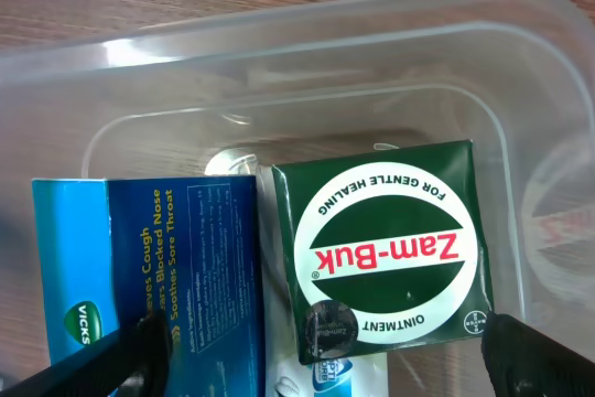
- What is the lateral distance, with direction, from the gripper tips to the blue box at (x=148, y=243)? A rough figure will do. Use a full sentence.
- Measured left/right from the fingertips, the blue box at (x=148, y=243) sits 5 centimetres to the left.
- need to line up on the container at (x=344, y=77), how much each way
A rough figure will do. Use a full sentence.
- The horizontal and vertical correction to target the container is 0 centimetres to the right and 5 centimetres up.
- Is the green Zam-Buk ointment box at (x=386, y=251) further left than the gripper is?
- No.
- Is the container beyond where the jaws end up after a 20 centimetres advance along their pointing direction?
- No.
